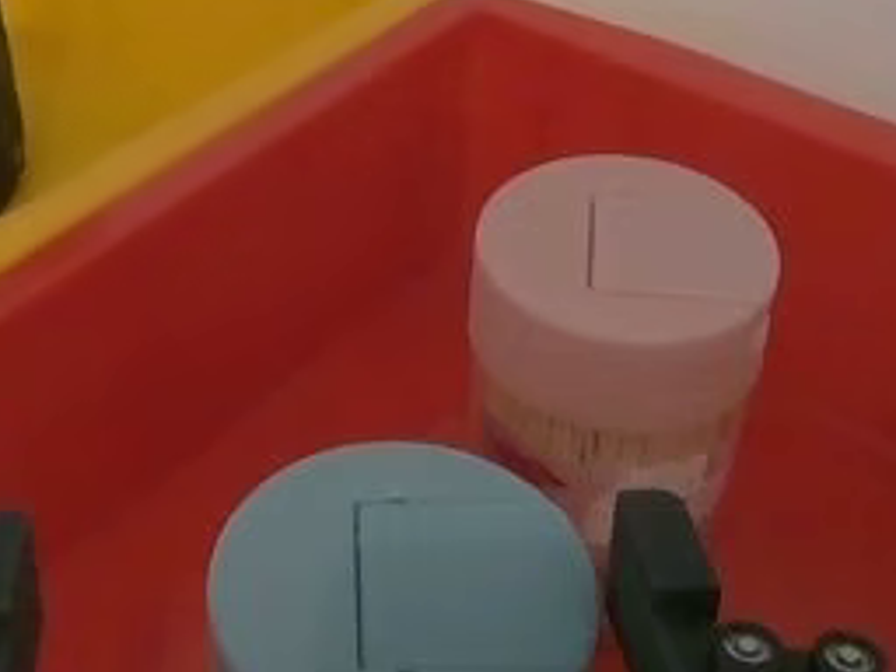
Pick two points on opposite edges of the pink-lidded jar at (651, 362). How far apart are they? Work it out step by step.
Real size ≈ 4.7 cm
Edge pixels: (467, 328), (756, 382)
Size in pixels = sqrt((756 - 467)^2 + (382 - 328)^2) = 294 px
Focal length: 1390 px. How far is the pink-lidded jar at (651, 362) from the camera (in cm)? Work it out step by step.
Depth = focal length * real size / size in pixels = 1390 * 4.7 / 294 = 22.2 cm
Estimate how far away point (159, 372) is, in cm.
28.2
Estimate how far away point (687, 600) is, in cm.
15.4
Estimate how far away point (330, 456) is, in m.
0.19
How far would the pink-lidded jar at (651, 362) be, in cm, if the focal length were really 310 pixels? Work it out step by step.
Depth = focal length * real size / size in pixels = 310 * 4.7 / 294 = 5.0 cm
